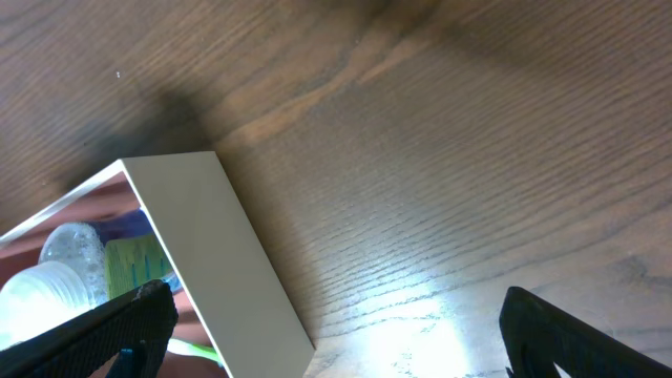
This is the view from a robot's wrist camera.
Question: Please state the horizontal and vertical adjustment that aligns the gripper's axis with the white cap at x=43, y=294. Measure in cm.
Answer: left by 15.5; down by 5.6

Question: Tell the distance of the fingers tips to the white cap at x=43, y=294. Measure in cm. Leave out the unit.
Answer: 17.8

